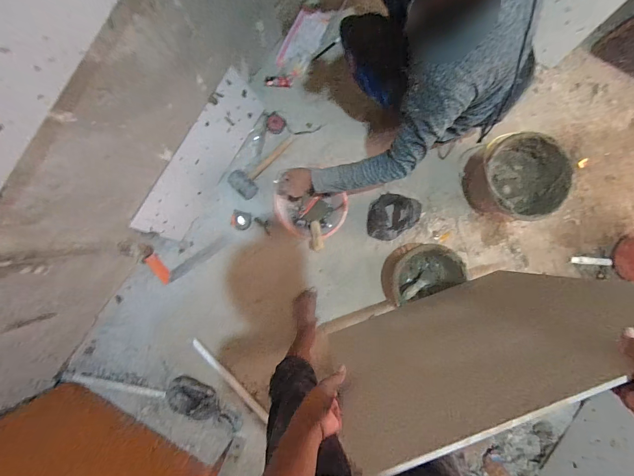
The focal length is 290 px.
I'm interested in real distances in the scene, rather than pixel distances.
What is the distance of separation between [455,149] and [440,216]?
0.266m

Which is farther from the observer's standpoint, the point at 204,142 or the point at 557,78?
the point at 557,78

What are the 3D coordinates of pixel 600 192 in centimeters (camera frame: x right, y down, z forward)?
(112.0, -18.0, 114.2)

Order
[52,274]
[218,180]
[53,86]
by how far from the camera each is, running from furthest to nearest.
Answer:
[218,180]
[52,274]
[53,86]

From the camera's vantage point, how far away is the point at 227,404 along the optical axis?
1.098 metres

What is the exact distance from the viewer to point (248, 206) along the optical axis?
1092 millimetres

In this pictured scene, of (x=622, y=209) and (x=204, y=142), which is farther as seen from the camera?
(x=622, y=209)

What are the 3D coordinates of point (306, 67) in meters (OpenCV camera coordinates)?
(-0.041, -0.667, 1.131)

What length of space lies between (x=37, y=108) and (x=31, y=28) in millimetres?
121

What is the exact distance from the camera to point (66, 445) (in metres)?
1.008

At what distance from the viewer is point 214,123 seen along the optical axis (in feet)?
3.157

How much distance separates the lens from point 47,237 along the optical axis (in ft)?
2.181

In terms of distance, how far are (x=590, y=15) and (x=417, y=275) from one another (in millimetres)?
1039

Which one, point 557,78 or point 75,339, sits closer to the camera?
point 75,339

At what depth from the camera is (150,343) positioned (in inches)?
44.60

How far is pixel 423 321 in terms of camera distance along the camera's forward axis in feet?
2.432

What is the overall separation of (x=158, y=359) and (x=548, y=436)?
153.6 cm

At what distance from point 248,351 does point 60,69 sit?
984mm

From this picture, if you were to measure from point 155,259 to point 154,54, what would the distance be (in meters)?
0.720

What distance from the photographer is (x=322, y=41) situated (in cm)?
112.8

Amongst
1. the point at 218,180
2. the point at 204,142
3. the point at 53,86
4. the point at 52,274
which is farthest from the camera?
the point at 218,180

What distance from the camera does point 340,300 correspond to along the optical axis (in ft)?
3.630

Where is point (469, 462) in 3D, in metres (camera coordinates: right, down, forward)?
(0.588, 0.868, 1.117)
